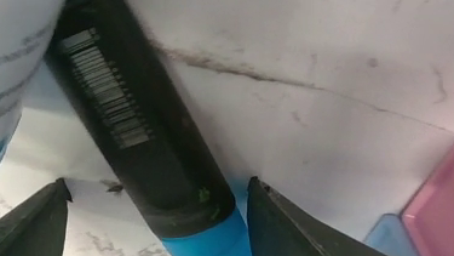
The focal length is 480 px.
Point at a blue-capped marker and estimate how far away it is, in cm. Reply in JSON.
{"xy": [104, 63], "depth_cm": 11.0}
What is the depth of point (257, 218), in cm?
13.2
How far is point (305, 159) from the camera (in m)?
0.142
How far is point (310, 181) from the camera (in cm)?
14.7
